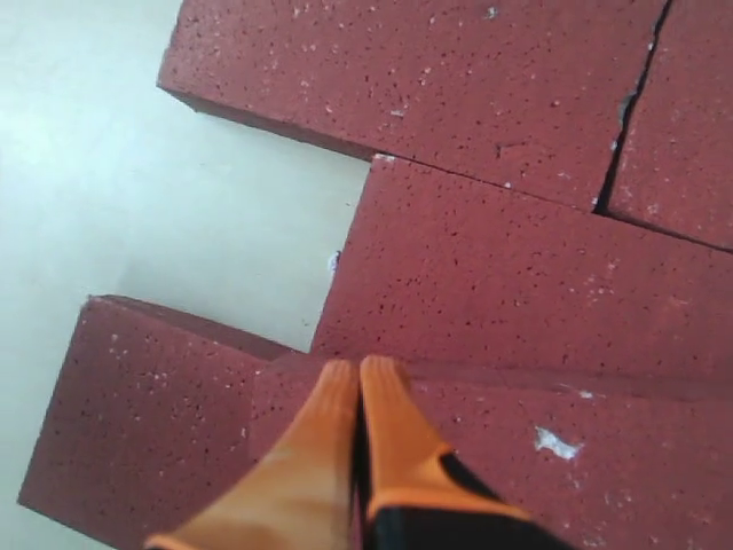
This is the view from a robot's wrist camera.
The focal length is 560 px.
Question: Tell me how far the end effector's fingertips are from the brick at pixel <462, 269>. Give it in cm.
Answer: 16.8

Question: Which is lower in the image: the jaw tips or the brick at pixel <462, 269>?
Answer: the jaw tips

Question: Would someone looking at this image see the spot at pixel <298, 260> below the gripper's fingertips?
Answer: no

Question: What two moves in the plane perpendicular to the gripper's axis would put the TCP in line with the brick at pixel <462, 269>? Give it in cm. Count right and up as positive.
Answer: [5.1, -3.5]

